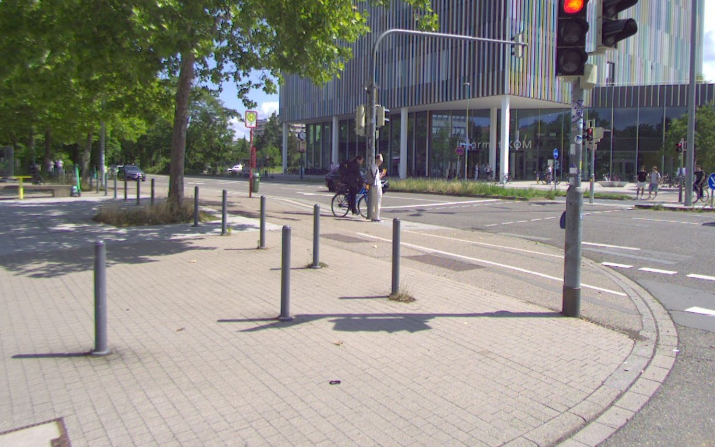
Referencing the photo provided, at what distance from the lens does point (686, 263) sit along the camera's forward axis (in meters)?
8.48

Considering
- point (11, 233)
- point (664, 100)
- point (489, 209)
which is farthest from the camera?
point (664, 100)

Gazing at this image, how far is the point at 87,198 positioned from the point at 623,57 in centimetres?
6010

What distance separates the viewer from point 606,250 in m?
9.79

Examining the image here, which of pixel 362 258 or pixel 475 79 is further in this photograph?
pixel 475 79

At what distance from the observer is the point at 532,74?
4868 cm

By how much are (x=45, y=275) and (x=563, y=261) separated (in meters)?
7.55

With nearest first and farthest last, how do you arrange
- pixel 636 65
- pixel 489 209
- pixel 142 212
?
1. pixel 142 212
2. pixel 489 209
3. pixel 636 65

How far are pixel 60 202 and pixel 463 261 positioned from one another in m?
13.5

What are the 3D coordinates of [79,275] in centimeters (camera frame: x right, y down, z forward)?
(-345, 61, 653)

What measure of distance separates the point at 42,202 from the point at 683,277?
16723 mm

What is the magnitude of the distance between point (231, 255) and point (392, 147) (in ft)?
202

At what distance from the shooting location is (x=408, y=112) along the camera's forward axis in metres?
65.7

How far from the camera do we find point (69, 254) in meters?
7.91

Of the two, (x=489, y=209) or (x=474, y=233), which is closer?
(x=474, y=233)

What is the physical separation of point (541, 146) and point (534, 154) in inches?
46.5

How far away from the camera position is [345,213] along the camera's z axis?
15.0 metres

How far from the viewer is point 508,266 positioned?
7.72m

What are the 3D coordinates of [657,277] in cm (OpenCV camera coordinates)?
(425, 72, 737)

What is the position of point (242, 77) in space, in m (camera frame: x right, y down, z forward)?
(-3.97, -4.88, 17.66)

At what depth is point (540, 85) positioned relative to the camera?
49.9 metres

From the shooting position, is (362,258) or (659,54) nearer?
(362,258)

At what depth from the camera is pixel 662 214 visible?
16.2m
